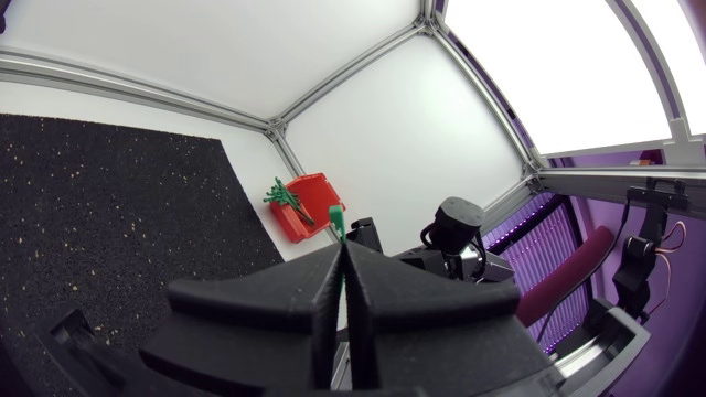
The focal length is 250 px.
Q1. Range to pixel column 322, row 210?
A1. 0.810 metres

Q2. what depth is pixel column 383, row 67 at
A2. 0.865 metres

Q3. Find the depth of pixel column 257, row 35.
A3. 0.509 metres

Q4. In this photo, does pixel column 274, row 171 lie less than 0.4 metres from the point the shot was taken from?
A4. nope

